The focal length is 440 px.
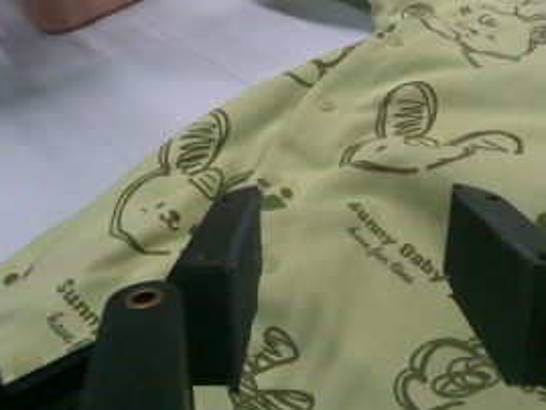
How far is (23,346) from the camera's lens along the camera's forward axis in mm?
163

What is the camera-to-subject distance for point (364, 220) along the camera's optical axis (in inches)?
7.50

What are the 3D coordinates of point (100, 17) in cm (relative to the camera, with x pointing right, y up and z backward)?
(-15.0, 16.5, -39.7)

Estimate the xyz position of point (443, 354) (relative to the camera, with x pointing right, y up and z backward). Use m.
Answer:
(0.061, -0.053, -0.154)

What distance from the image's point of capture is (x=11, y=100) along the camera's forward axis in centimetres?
33.2

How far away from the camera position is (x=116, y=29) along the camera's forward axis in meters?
0.379

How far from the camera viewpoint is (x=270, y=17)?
348 millimetres

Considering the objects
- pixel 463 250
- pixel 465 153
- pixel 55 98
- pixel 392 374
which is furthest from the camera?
pixel 55 98

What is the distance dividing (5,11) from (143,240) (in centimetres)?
38.2

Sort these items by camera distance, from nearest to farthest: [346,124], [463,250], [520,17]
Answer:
[463,250]
[346,124]
[520,17]

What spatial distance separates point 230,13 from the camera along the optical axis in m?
0.364

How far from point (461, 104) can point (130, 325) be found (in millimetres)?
217

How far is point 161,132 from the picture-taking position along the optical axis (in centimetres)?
27.5

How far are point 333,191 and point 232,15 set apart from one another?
8.98 inches

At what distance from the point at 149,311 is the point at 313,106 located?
191mm

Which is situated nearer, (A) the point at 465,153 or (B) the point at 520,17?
(A) the point at 465,153

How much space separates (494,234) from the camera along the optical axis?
0.079 meters

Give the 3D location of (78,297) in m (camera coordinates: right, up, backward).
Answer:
(-0.071, -0.034, -0.170)

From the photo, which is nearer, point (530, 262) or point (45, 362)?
point (530, 262)

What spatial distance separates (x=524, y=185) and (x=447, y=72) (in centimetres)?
10.6

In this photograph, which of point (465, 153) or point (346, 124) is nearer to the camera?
point (465, 153)

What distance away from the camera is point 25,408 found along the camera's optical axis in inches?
2.54

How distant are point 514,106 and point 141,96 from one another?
23.4cm
